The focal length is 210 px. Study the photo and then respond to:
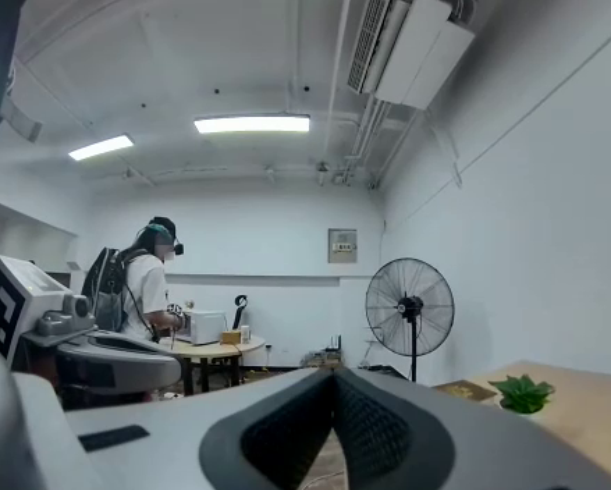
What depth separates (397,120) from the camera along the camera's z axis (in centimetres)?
217.3

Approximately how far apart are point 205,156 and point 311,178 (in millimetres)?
1713

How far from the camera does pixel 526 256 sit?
0.81 meters

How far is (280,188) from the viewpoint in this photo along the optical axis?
3351 millimetres

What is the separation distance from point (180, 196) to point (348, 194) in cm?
281.9

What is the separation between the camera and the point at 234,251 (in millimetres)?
3138

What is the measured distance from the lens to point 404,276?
5.022 ft

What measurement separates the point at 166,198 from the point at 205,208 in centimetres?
82.7

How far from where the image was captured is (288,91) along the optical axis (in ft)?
6.72

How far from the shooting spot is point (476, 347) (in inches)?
44.09

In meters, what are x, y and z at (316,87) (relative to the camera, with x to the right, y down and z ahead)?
(0.083, -1.771, 2.090)

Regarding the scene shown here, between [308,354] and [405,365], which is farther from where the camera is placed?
[308,354]

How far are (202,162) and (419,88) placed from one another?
10.384 feet

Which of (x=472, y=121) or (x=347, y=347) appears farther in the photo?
(x=347, y=347)

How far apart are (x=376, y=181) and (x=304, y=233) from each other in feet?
4.65

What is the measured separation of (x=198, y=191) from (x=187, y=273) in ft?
4.45

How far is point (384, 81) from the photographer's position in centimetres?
145.6

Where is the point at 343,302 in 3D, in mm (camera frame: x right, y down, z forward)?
(541, 841, 2941)

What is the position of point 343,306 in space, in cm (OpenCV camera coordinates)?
(53.9, 90.1, 292.6)

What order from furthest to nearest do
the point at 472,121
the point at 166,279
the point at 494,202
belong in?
the point at 166,279 > the point at 472,121 > the point at 494,202

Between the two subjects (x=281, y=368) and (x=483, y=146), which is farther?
(x=281, y=368)

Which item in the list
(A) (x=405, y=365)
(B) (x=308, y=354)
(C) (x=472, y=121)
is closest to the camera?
(C) (x=472, y=121)

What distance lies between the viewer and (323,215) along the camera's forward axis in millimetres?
3239
